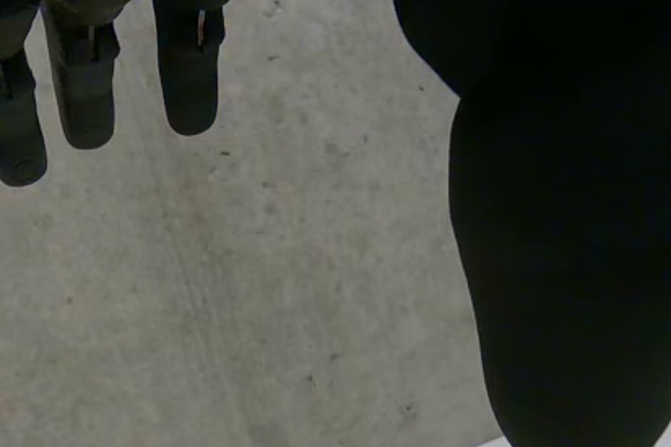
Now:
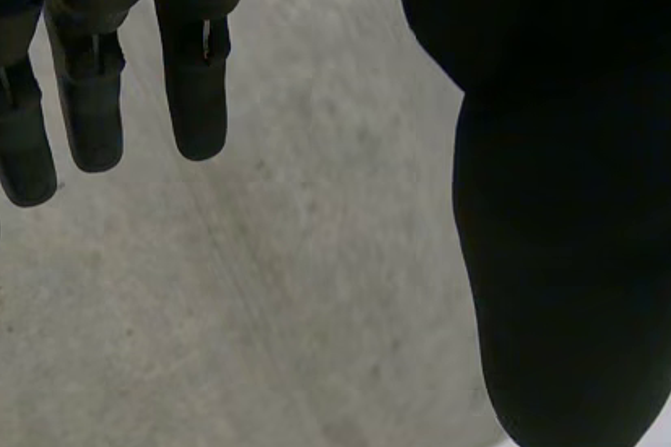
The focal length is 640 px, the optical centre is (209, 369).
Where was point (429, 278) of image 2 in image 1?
[375, 297]
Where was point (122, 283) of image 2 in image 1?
[70, 250]
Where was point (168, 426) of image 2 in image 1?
[93, 400]
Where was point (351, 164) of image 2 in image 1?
[315, 174]
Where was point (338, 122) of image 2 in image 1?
[308, 131]
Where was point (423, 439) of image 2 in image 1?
out of view
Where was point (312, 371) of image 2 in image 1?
[247, 369]
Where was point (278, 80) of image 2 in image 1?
[255, 80]
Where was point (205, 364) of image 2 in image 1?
[141, 345]
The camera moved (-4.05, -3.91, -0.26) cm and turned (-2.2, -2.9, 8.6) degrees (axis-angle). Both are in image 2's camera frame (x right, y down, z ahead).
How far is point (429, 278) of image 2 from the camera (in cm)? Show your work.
In image 1: (375, 297)
Lens distortion: small
Corrected for the turn = (375, 297) rotated by (2.2, 2.9, -8.6) degrees = (396, 244)
Shift in y = 244 - 278 = -34 px
Pixels from centre = 244 - 369 = -125 px
Depth = (focal length × move down - pixels from centre × move ahead) / shift = (640 × (-3.91) - (-125) × (-0.26)) / (-34) = (-2502.4 - 32.5) / (-34) = -2534.9 / (-34) = 74.6 cm
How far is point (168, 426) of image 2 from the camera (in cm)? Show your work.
In image 1: (93, 400)
Lens distortion: small
Corrected for the turn = (93, 400) rotated by (2.2, 2.9, -8.6) degrees = (130, 390)
Shift in x = 130 - 168 = -38 px
Pixels from centre = 130 - 209 = -79 px
Depth = (focal length × move right - pixels from centre × move ahead) / shift = (640 × (-4.05) - (-79) × (-0.26)) / (-38) = (-2592 - 20.54) / (-38) = -2612.54 / (-38) = 68.8 cm
